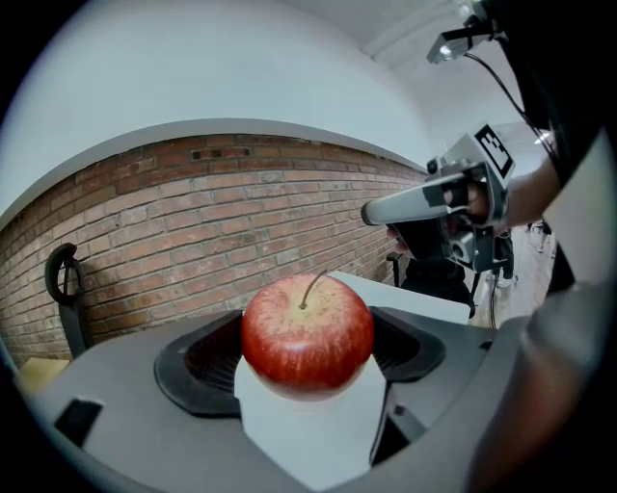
Depth of pixel <258, 122> from the viewer? (Unit: meters)

~0.384 metres.

Would pixel <260, 129> be more than 0.3 metres from the camera in this shot? Reply YES or NO.

YES.

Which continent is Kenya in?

Africa

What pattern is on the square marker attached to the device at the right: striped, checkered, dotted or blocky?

Blocky

From the camera, how far is pixel <402, 177>? (Unit: meters)

~1.176 metres.

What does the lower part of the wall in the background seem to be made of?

Reddish-brown bricks

For pixel <258, 225> and the red apple at <307, 332>, whose distance to the camera is larger?

Pixel <258, 225>.

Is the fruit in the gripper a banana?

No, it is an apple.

